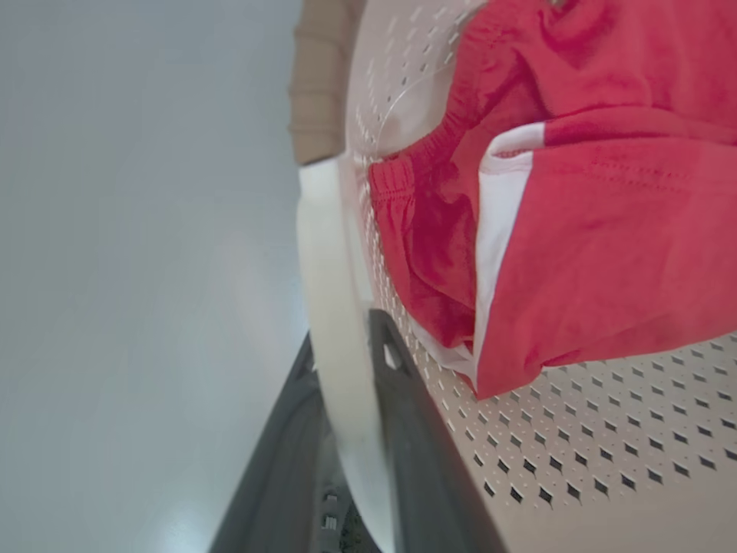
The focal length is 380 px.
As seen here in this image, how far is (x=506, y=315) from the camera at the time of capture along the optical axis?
0.152 meters

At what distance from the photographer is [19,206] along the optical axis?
380 mm

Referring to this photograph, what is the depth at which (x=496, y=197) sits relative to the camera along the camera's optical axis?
13.6 centimetres

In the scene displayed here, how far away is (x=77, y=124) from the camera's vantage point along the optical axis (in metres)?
0.365

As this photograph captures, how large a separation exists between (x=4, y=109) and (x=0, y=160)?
0.179ft

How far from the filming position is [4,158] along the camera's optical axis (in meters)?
0.380

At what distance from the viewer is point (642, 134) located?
0.132 m

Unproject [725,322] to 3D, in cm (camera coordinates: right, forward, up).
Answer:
(14.3, 14.9, -1.8)

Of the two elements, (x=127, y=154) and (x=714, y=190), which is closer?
(x=714, y=190)

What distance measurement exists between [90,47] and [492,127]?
429mm

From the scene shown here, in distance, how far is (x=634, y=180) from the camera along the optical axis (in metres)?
0.131

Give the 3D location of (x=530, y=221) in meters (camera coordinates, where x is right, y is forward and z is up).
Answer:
(0.059, 0.137, 0.020)

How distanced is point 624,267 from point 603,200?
2.8cm

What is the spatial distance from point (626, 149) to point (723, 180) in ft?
0.117

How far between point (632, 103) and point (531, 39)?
4.4 cm

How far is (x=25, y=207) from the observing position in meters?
0.379

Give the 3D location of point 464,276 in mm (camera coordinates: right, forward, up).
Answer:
(41, 163, 0)

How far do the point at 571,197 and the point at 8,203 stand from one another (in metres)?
0.525

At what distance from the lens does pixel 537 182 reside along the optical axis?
5.19 inches

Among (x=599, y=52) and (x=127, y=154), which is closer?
(x=599, y=52)
